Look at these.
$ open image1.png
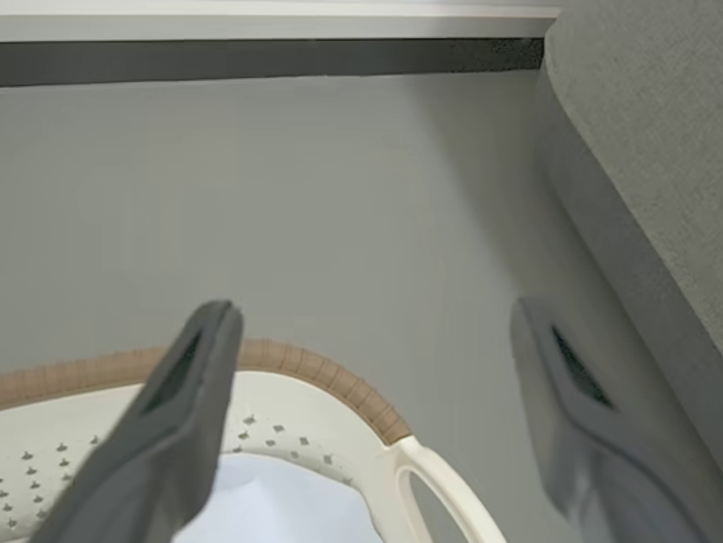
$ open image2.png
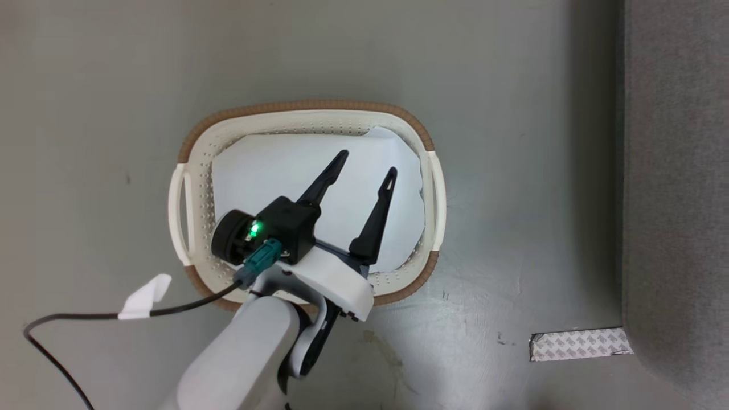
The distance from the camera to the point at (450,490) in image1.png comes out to two hundred thirty-nine millimetres.
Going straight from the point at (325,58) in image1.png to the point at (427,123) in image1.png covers one hundred six millimetres.
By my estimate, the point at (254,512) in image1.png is three hundred fifteen millimetres from the camera.
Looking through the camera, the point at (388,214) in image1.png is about five hundred twenty-five millimetres away.
